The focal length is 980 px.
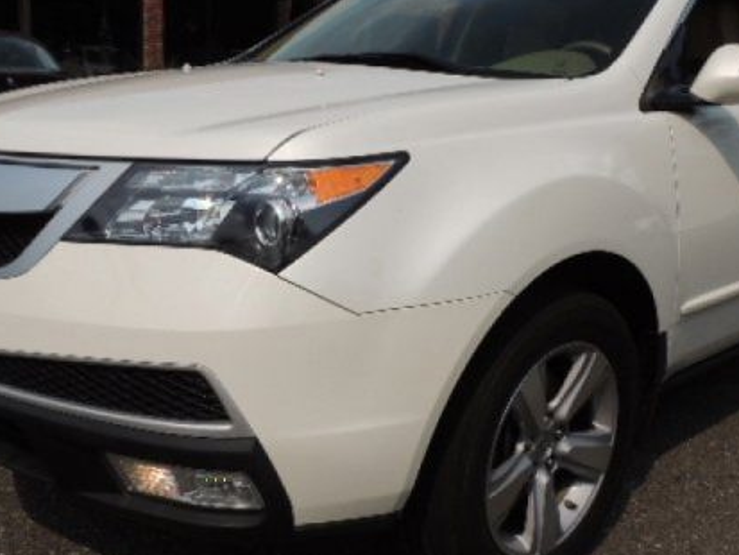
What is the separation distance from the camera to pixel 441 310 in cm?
191

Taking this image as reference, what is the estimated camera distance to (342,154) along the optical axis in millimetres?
1872

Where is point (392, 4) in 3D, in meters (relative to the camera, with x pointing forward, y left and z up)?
(3.31, -0.08, 0.92)

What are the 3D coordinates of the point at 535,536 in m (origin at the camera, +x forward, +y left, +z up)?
(2.29, -0.39, -0.61)

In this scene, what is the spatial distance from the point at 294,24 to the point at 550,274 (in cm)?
187

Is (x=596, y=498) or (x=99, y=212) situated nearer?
(x=99, y=212)

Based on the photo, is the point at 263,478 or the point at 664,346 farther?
the point at 664,346

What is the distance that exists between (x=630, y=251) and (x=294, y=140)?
37.1 inches

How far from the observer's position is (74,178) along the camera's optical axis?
198 cm

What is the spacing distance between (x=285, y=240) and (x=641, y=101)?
3.87 ft

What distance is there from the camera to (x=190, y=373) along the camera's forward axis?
5.96 feet

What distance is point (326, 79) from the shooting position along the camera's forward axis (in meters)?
2.49

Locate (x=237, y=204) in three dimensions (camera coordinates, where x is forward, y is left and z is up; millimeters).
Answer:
(1834, 244, 134)

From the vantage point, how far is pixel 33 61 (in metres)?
9.27

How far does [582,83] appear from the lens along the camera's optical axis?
242 cm

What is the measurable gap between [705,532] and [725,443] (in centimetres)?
71

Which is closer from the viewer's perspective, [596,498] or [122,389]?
[122,389]

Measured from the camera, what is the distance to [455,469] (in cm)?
202

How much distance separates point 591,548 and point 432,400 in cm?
90

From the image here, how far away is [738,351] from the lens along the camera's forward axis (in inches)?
121

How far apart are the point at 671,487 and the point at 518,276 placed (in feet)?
4.23
